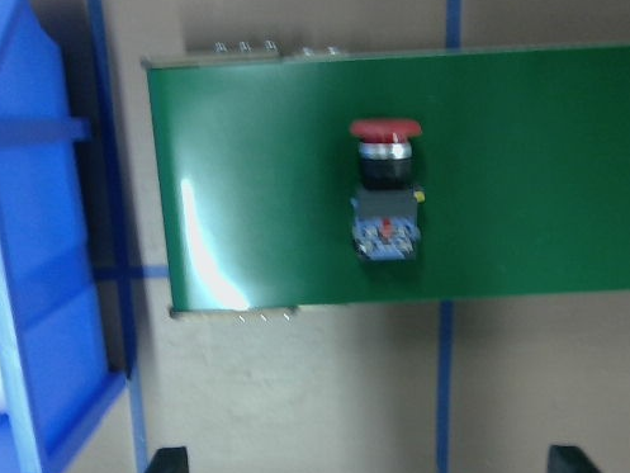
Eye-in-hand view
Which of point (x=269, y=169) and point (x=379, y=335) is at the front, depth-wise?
point (x=269, y=169)
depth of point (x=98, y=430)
46.5 cm
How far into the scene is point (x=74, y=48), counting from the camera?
40.4 cm
